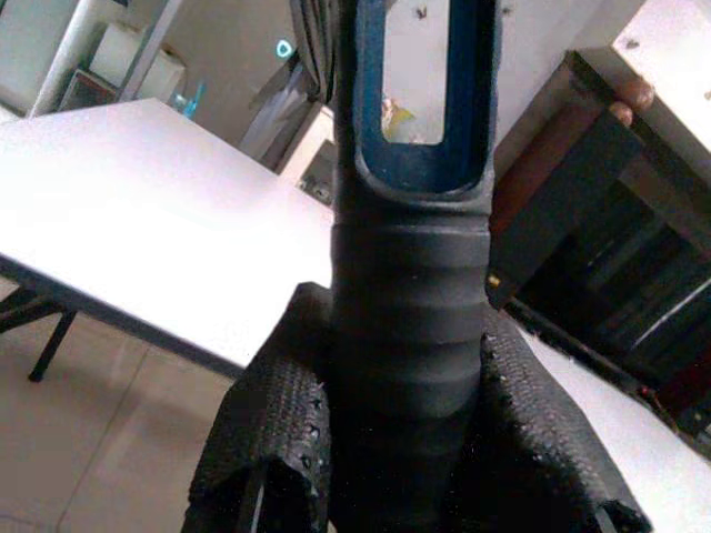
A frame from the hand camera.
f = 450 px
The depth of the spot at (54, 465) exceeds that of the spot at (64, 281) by 56.8 centimeters.
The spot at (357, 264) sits 6.1 centimeters from the camera.
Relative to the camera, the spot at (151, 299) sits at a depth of 34.9 centimeters.
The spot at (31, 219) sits 33.8 centimeters from the camera.
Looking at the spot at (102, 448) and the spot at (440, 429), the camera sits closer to the spot at (440, 429).
